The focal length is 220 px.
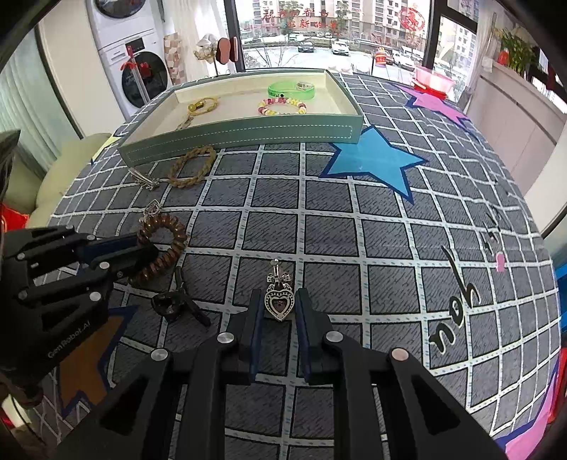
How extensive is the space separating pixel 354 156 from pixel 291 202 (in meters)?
0.091

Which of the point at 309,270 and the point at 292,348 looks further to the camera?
the point at 309,270

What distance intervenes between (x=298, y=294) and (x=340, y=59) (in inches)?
83.89

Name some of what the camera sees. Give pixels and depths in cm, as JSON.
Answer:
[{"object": "silver heart pendant", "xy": [280, 304], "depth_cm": 12.5}]

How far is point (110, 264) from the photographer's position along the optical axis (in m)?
0.106

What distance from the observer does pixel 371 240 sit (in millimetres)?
146

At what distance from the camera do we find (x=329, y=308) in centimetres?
12.4

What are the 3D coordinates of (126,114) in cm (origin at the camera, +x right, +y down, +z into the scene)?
(-102.7, -86.6, 102.3)

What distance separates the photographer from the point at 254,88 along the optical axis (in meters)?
0.312

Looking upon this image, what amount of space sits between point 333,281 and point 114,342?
16.6 cm

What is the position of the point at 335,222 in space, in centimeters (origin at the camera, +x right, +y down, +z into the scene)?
(4.2, -1.4, 15.6)

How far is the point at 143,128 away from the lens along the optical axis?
0.244 m

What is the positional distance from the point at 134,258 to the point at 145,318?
0.142ft

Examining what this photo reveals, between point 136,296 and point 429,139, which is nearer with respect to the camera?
point 136,296

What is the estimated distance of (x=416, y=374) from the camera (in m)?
0.052

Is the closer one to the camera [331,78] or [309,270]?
[309,270]

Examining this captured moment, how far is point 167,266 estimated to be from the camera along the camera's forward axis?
0.142m

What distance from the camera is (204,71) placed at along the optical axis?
140.1 cm
